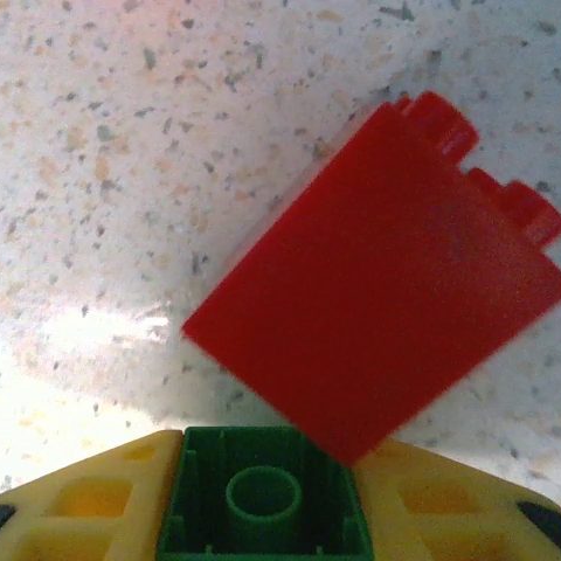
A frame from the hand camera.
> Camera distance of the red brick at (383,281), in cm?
5.5cm
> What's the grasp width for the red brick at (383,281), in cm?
4.0cm
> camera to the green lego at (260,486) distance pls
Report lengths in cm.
8.1cm
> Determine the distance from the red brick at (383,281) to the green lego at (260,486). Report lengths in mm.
47mm
